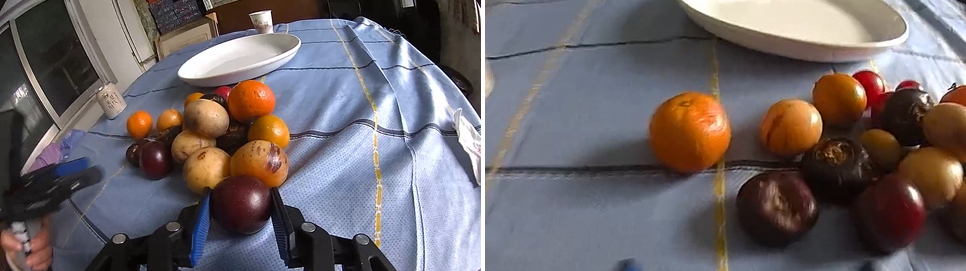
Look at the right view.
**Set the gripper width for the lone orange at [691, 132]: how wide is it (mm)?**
47 millimeters.

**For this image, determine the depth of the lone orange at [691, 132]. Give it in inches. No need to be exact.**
7 inches.

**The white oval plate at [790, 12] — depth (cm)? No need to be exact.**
37 centimeters.

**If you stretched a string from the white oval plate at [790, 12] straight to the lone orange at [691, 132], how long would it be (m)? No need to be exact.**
0.27 meters.

